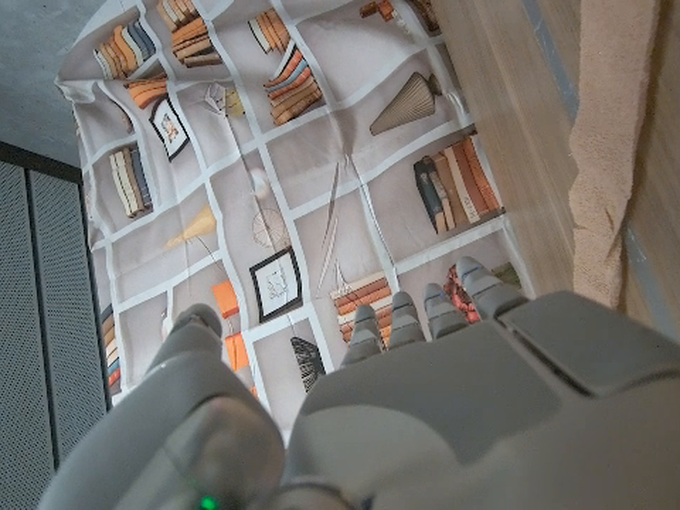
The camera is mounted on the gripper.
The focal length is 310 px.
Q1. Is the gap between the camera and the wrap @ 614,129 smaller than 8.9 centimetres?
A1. No

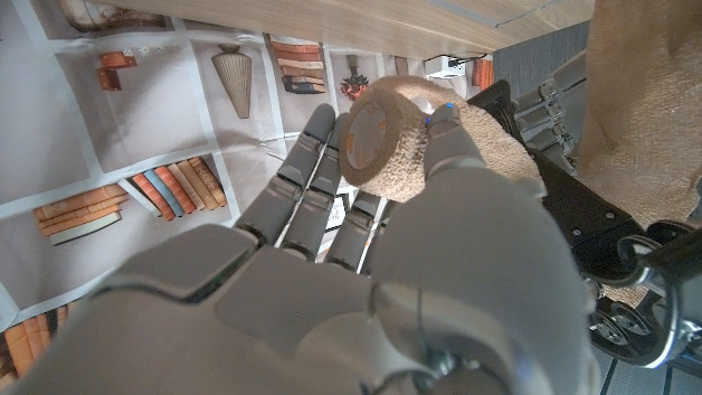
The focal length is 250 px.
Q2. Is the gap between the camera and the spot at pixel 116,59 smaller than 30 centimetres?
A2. No

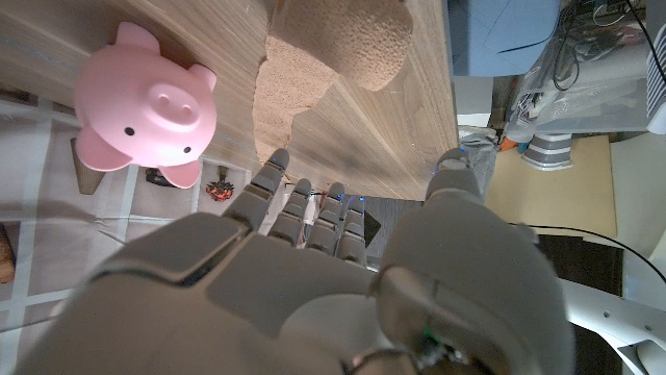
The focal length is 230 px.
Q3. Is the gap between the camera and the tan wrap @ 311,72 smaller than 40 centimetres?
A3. Yes

